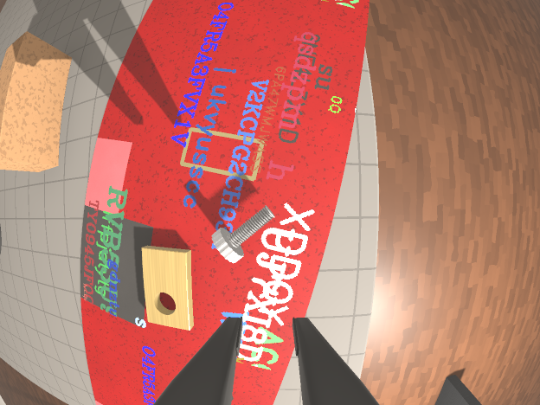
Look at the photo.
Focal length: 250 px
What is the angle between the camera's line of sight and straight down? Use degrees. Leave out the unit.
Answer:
4
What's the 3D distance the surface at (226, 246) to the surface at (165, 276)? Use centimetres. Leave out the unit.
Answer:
5.9
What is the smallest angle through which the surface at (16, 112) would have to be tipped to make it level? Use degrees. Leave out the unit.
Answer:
90
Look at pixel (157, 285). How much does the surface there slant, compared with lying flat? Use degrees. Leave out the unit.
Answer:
0
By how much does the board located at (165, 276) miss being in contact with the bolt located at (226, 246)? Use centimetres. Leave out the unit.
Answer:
2.5
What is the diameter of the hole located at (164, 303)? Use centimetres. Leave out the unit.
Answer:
1.9
